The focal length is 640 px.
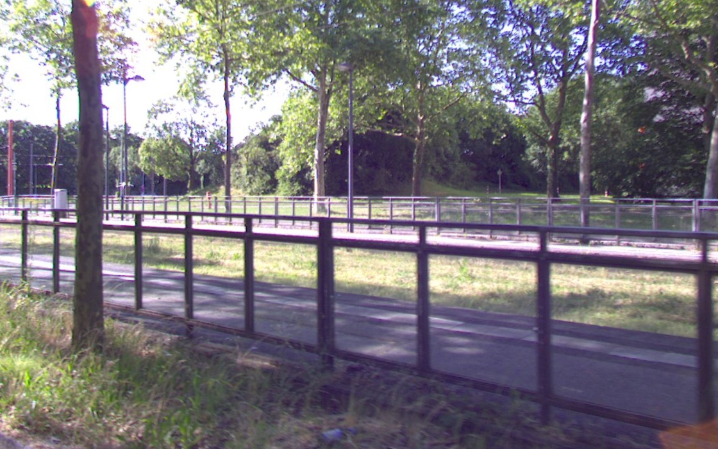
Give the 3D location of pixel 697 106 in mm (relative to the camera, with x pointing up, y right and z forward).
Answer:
(6338, 18467, 35777)

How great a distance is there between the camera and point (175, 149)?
6565 cm

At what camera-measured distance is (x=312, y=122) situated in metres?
42.3

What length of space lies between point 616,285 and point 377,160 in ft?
133

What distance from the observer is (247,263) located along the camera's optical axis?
40.5 ft

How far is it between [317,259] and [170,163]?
5440 cm

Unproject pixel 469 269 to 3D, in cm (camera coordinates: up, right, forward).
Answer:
(-76, 193, 1150)

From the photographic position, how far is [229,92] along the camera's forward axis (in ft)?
124

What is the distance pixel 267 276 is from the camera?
10.5 m

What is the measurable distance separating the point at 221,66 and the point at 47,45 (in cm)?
816

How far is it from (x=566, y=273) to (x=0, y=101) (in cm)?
3931

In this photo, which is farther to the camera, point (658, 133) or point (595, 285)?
point (658, 133)

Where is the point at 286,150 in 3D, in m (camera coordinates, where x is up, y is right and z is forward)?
(5.21, -5.22, 45.52)

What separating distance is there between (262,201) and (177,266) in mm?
8253

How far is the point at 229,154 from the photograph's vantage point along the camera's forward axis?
6113cm

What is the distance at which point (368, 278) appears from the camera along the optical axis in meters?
10.3

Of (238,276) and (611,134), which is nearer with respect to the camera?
(238,276)

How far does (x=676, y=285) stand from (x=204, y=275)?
7.09 m

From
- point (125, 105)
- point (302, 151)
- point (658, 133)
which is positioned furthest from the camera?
point (302, 151)

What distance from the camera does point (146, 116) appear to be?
64.6 m

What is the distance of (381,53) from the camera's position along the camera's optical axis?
28.0 metres

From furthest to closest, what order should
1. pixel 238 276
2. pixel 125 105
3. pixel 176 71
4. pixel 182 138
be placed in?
pixel 182 138
pixel 176 71
pixel 125 105
pixel 238 276

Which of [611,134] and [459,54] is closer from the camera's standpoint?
[459,54]
